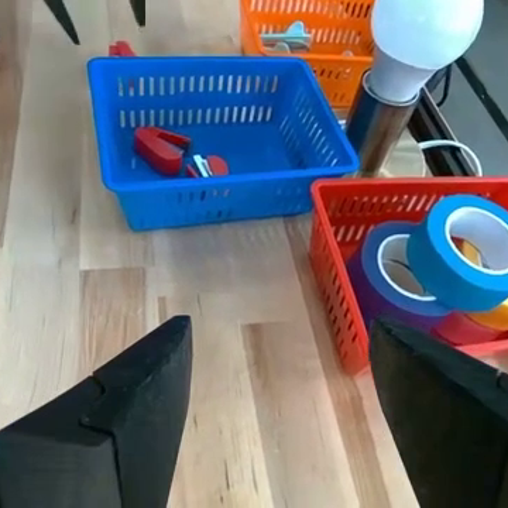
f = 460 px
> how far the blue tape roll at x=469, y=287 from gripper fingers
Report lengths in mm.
about 153 millimetres
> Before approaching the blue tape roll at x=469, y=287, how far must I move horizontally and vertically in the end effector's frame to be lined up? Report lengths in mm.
100 millimetres to the right and 38 millimetres down
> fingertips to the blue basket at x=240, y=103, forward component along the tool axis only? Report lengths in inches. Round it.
about 11 inches
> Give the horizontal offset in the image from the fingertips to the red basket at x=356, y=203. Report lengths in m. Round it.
0.06 metres to the right
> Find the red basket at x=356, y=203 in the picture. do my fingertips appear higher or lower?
lower
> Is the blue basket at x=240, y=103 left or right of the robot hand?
left
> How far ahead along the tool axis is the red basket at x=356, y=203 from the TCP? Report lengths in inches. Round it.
about 7 inches
